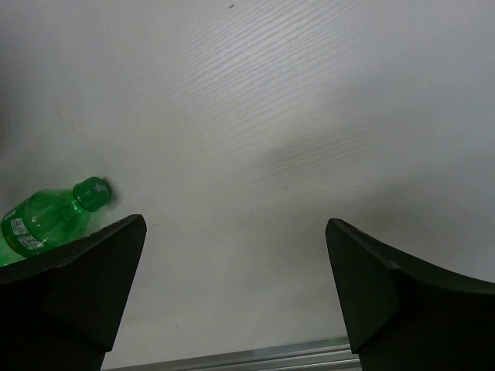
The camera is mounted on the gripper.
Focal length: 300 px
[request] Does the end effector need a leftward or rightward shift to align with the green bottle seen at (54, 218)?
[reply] left
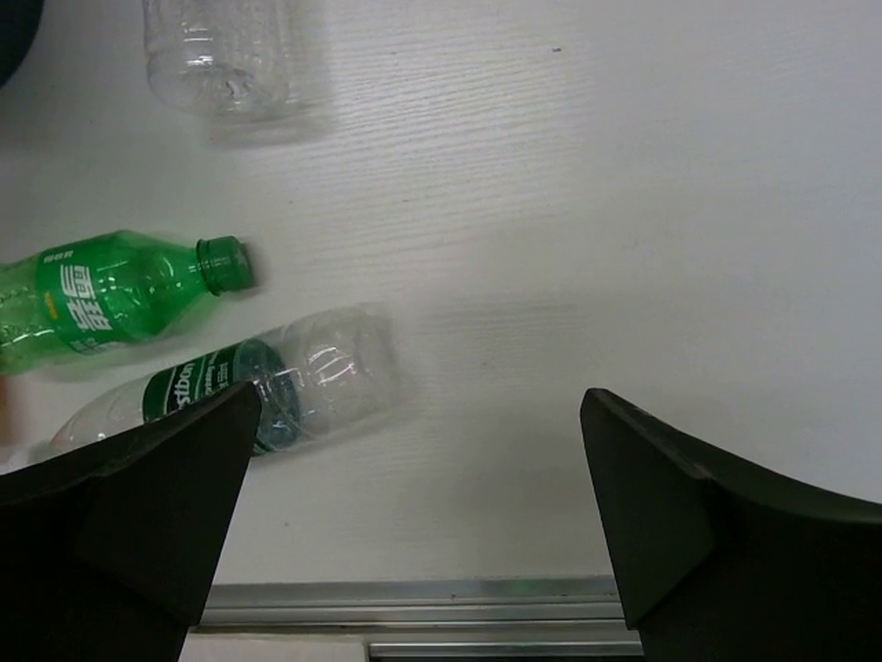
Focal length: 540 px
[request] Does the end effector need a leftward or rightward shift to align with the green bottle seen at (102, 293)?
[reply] left
